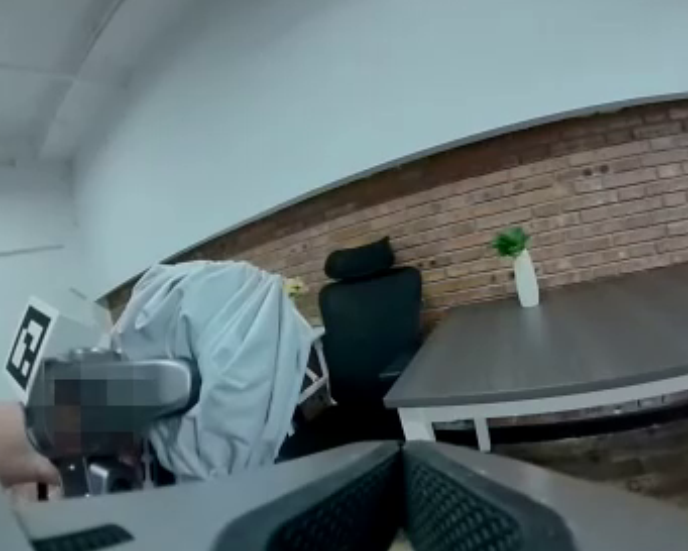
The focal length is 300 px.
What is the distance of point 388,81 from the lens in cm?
119.1

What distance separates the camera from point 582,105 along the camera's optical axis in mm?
833

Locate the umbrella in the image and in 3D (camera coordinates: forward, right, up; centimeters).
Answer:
(210, 360), at (16.3, -7.5, -4.6)

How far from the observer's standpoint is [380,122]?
1238 millimetres

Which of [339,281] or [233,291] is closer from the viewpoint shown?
[233,291]

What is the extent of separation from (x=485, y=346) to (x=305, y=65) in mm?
1507

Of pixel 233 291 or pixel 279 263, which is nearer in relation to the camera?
pixel 233 291

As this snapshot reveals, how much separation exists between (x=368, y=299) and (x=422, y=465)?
126.7cm

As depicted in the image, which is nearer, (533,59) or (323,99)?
(533,59)

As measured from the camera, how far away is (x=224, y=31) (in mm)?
1642

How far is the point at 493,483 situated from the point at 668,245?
4.838 ft

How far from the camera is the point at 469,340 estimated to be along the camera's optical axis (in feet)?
2.737

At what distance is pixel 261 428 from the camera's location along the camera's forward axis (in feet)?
0.547

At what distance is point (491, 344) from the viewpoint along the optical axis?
0.745 metres

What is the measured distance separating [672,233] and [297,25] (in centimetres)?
202.4

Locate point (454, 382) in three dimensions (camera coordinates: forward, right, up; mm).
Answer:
(607, 237, -234)

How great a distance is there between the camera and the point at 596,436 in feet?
3.340

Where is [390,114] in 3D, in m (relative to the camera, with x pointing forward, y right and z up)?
(1.209, 0.177, 0.687)
